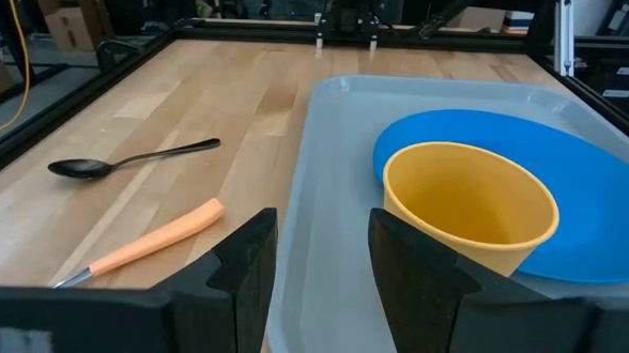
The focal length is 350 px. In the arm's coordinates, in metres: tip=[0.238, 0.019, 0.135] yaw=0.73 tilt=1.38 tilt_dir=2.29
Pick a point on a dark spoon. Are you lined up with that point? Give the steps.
Dark spoon: pixel (82, 168)
Where the gripper would land if lowered straight down: below the image
Error right in the image ~ -0.212 m
Error up in the image ~ 0.201 m
Image right, in the arm's axes = (cos(yaw), sin(yaw)) = (cos(0.73), sin(0.73)) = (0.745, 0.667)
Image up, in the arm's axes = (-sin(yaw), cos(yaw)) = (-0.667, 0.745)
Move = error right * image right + error up * image up = -0.212 * (0.745, 0.667) + 0.201 * (-0.667, 0.745) = (-0.292, 0.008) m
Goal = tip + move = (0.238, 0.019) + (-0.292, 0.008) = (-0.054, 0.027) m
Length of the move = sqrt((-0.292)**2 + 0.008**2) = 0.292 m
Lined up (within 0.02 m)? 0.292 >= 0.02, so no
